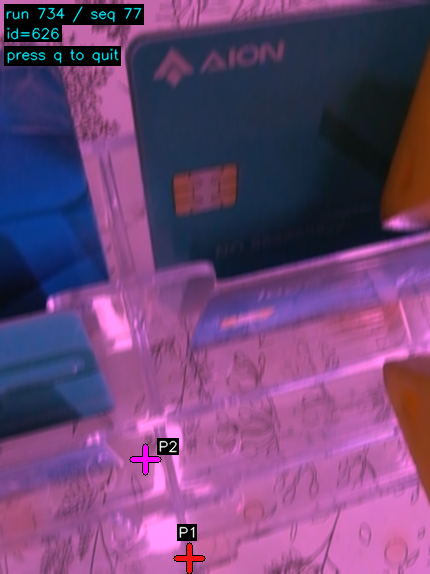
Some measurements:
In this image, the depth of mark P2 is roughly 6.5 in.
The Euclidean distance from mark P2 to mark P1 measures 1.4 in.
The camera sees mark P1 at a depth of 6.5 in.
